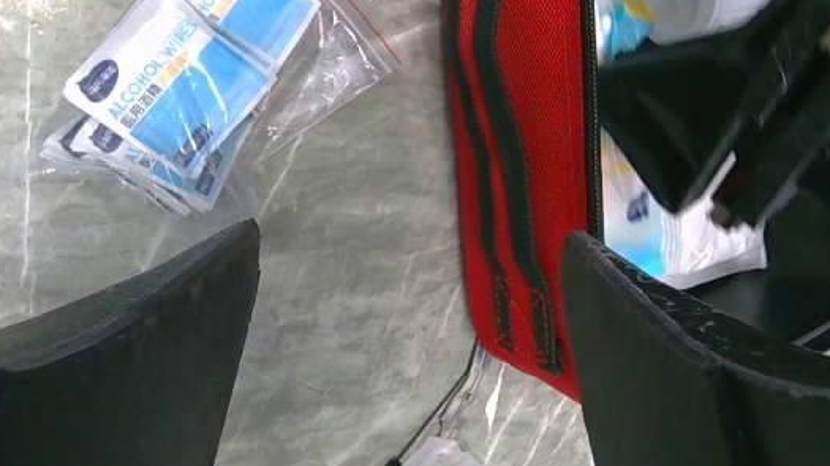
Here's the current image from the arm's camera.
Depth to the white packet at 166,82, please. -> 204mm
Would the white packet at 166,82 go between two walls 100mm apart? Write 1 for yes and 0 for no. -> 1
